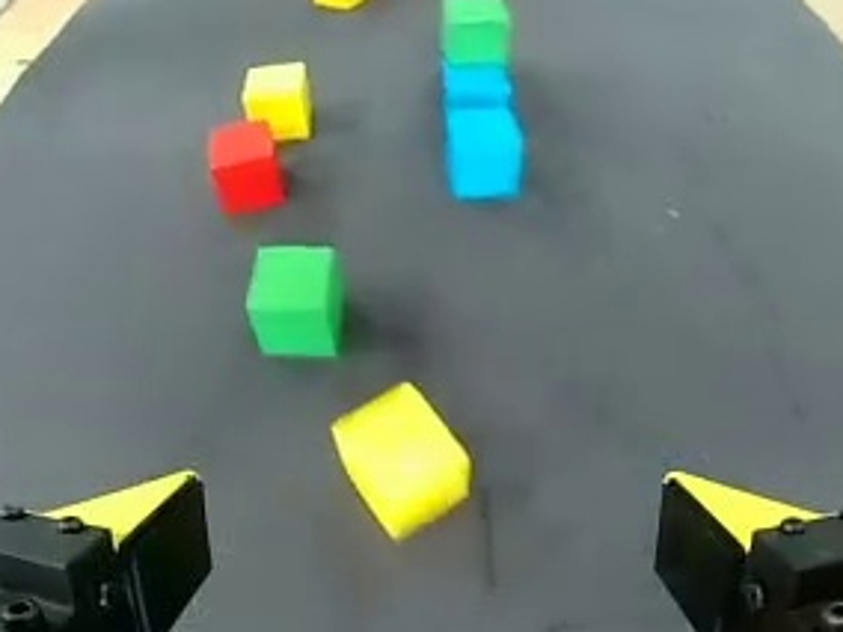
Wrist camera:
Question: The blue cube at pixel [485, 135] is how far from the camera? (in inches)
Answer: around 11.1 inches

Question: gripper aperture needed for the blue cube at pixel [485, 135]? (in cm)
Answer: around 3.4 centimeters

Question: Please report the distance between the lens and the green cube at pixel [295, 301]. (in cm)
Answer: around 21.7 centimeters

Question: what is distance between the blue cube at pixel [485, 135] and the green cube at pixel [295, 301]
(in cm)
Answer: around 12.0 centimeters

